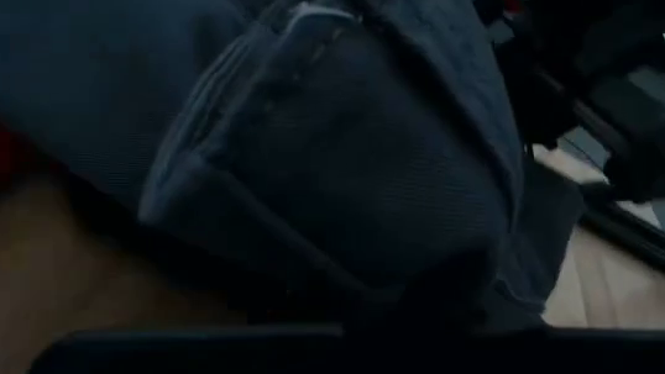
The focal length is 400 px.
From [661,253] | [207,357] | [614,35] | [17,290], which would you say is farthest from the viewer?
[661,253]

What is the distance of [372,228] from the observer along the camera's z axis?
89mm

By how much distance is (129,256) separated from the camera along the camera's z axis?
28.4cm

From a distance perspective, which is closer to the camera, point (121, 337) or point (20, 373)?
point (121, 337)

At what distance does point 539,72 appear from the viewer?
20.5 centimetres

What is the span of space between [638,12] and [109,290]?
0.338m

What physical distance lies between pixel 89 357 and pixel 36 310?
262mm

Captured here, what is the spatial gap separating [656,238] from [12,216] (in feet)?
2.386

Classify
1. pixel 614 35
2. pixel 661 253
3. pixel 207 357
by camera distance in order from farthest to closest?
1. pixel 661 253
2. pixel 614 35
3. pixel 207 357

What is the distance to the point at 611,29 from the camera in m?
0.186

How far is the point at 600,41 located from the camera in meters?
0.187

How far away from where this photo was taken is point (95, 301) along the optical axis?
0.257 m

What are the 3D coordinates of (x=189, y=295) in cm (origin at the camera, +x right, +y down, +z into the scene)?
(-9.8, 7.5, 28.1)

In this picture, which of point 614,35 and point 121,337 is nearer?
point 121,337

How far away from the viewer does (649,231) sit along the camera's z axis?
0.546 metres

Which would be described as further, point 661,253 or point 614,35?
point 661,253

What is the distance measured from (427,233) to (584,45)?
166 mm

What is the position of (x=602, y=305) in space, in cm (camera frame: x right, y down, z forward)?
(30.7, 13.5, 44.0)

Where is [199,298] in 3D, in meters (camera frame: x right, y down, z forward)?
(-0.092, 0.077, 0.282)

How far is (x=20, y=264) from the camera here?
0.255 m

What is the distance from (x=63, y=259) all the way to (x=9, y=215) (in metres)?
0.049

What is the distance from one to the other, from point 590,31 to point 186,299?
0.288 meters

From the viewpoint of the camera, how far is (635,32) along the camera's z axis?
183mm
